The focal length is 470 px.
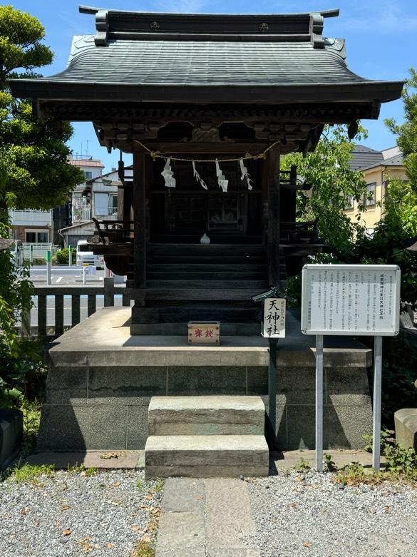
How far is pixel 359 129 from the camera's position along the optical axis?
12772 millimetres

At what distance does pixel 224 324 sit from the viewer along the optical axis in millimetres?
7045

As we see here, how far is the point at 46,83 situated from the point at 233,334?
4.14 metres

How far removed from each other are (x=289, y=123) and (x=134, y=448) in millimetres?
4760

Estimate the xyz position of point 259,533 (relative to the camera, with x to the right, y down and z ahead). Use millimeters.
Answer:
(416, 2059, 3866)

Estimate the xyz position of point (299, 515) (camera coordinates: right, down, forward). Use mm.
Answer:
(791, 2057, 4136)

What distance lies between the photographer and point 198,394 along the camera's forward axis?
18.9 ft

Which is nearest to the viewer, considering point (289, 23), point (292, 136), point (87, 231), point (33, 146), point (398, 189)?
point (292, 136)

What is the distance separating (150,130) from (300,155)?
7.16 meters

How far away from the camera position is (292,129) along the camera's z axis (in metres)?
6.67

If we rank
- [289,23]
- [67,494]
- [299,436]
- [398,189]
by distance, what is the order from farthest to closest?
[398,189], [289,23], [299,436], [67,494]

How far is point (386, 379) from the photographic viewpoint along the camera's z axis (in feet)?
23.1

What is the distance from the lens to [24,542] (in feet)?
12.3

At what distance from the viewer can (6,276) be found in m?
7.44

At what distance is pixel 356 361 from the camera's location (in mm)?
5703

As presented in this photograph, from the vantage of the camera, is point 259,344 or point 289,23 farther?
point 289,23

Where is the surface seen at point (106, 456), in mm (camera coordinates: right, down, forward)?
(-1167, 2040, 5464)

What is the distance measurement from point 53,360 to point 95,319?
8.63 feet

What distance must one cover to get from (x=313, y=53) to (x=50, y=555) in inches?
305

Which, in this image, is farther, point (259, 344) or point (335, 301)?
point (259, 344)

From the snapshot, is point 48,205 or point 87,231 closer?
point 48,205

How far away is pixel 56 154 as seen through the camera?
1058cm

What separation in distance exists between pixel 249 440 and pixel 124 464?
4.63 feet
